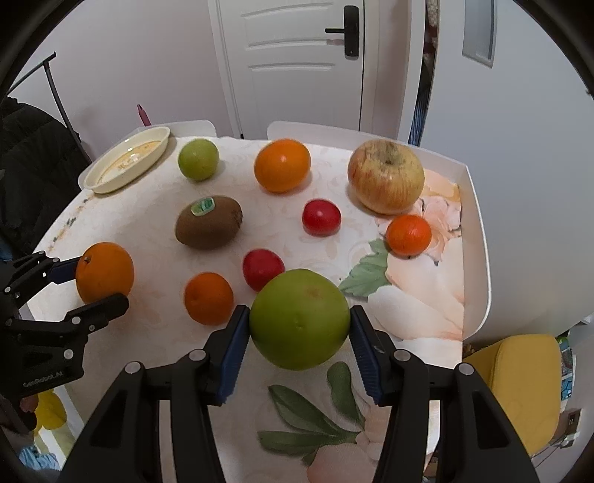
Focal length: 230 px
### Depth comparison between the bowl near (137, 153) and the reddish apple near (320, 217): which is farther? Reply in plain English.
In terms of distance to the camera, between the bowl near (137, 153) and the reddish apple near (320, 217) the larger belongs to the bowl.

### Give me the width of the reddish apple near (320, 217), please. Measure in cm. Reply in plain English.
Width-wise, the reddish apple near (320, 217) comes in at 3.3 centimetres.

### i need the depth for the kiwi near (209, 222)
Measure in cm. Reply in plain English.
The camera is separated from the kiwi near (209, 222) by 17.2 centimetres.

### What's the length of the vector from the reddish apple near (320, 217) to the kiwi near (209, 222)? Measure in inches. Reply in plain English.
A straight line from the reddish apple near (320, 217) to the kiwi near (209, 222) would be 3.5 inches long.

